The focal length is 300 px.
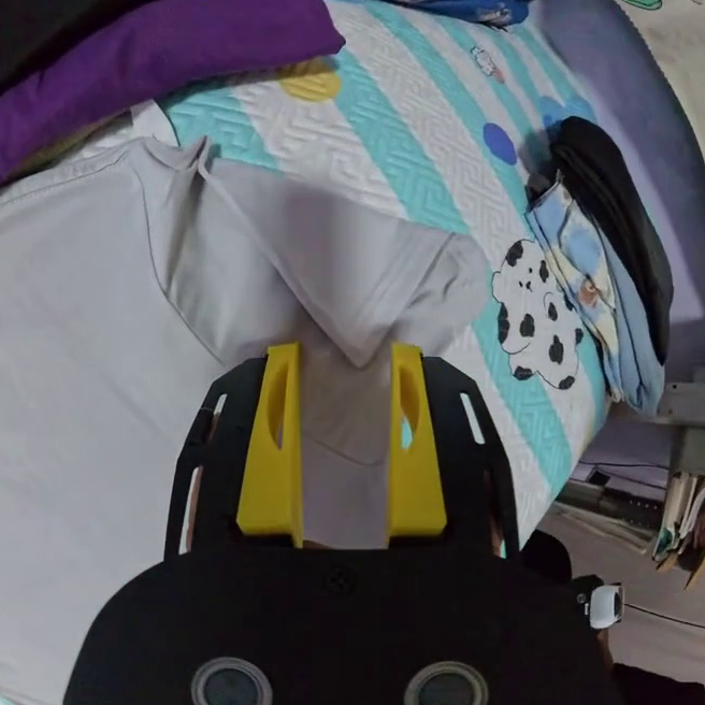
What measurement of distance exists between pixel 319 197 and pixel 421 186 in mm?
136

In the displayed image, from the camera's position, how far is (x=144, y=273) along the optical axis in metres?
0.211

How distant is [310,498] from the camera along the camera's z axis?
0.275 metres

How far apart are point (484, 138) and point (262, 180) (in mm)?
364

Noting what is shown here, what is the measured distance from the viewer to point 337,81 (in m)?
0.279

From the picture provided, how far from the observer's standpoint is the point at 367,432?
0.985 feet

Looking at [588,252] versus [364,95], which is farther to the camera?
[588,252]

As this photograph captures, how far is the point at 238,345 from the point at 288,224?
0.400 ft

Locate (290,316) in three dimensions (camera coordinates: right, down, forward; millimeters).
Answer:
(-56, -33, 268)

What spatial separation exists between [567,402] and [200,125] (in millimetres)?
653

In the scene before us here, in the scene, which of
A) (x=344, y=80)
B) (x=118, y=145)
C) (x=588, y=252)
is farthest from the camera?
(x=588, y=252)

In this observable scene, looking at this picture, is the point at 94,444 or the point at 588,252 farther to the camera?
the point at 588,252

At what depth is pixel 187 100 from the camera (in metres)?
0.209

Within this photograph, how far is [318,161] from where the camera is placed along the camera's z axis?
0.909ft

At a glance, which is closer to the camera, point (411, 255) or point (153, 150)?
point (153, 150)

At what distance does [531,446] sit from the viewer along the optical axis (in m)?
0.413

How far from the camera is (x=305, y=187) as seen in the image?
0.893 feet

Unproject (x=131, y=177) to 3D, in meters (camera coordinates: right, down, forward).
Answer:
(-0.190, -0.149, 0.191)

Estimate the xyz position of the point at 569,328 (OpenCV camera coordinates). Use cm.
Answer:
(38.1, -4.1, 45.1)

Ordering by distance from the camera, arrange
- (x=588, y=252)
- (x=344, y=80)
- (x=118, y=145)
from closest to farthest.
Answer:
(x=118, y=145) < (x=344, y=80) < (x=588, y=252)

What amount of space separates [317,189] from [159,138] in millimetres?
164

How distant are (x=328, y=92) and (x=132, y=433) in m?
0.408

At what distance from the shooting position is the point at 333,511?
0.935 feet
